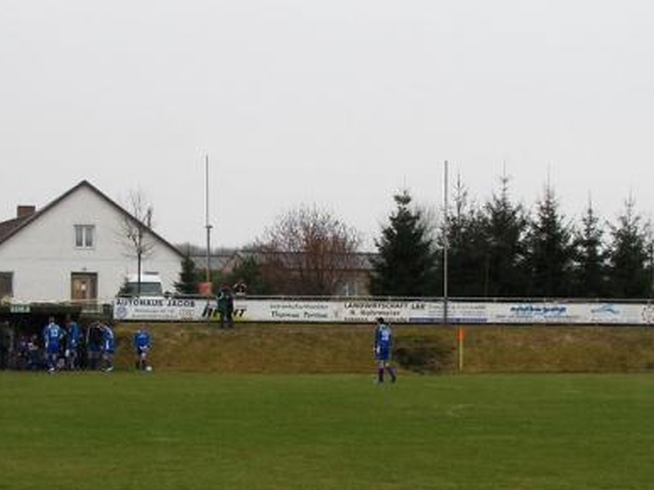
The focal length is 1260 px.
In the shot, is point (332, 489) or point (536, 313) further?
point (536, 313)

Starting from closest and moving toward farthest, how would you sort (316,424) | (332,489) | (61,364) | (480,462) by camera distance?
(332,489) < (480,462) < (316,424) < (61,364)

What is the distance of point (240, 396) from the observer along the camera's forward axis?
29.7 meters

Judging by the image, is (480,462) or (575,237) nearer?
(480,462)

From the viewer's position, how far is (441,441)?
19.3m

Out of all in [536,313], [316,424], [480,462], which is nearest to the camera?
[480,462]

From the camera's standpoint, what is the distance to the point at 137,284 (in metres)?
59.7

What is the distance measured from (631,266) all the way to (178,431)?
5287 cm

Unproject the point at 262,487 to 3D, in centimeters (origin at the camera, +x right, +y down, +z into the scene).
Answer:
(-71, 270, 1397)

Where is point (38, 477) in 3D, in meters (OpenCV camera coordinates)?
(-3.39, 2.73, 14.64)

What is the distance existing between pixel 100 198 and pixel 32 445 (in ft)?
189

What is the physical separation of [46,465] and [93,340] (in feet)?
98.6

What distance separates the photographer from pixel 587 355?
52.5 metres

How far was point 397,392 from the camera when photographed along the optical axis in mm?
31722

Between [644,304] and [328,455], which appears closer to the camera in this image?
[328,455]

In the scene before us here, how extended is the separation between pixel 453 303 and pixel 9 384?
81.6 feet

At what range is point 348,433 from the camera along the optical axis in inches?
810

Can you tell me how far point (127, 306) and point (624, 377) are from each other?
2089 centimetres

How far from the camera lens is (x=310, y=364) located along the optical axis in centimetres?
4957

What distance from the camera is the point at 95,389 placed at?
32.4 m

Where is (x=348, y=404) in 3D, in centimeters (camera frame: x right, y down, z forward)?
(47, 345, 2720)

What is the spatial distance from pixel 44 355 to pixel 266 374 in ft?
27.0

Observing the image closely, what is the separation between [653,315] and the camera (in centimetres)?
5628
